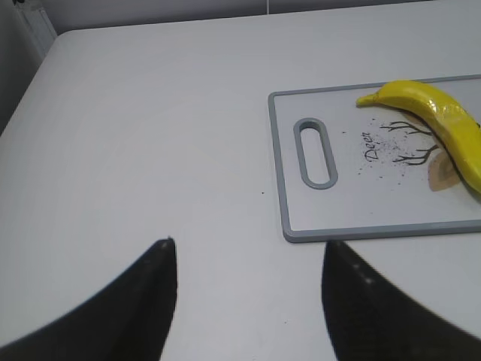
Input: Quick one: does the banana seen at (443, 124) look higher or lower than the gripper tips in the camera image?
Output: higher
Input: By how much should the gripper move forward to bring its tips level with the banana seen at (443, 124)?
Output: about 0.307 m
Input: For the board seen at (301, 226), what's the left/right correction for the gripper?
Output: right 0.056 m
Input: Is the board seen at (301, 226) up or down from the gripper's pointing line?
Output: down
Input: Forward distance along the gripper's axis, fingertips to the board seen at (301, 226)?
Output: about 0.233 m
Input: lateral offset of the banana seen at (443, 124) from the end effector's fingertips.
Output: right 0.221 m
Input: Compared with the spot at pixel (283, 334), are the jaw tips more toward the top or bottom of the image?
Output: top
